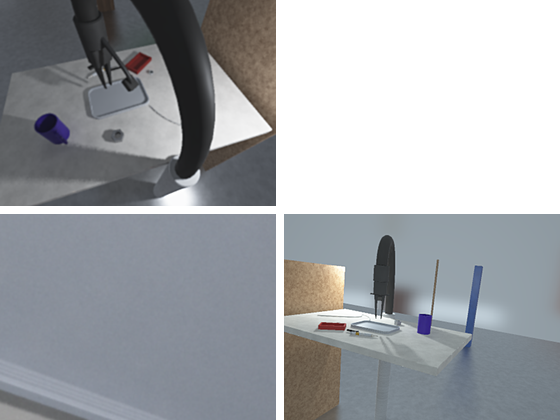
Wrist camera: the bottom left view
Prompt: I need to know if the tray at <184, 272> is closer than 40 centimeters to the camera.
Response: yes

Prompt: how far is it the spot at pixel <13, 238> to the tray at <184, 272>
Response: Best guess: 5.3 centimeters.

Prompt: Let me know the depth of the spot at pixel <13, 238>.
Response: Somewhere near 15.6 centimeters.

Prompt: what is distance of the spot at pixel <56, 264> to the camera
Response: It's 16.1 centimeters away.

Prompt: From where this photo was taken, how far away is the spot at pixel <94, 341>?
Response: 17.9 centimeters from the camera.

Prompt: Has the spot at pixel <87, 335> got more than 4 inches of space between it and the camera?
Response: yes

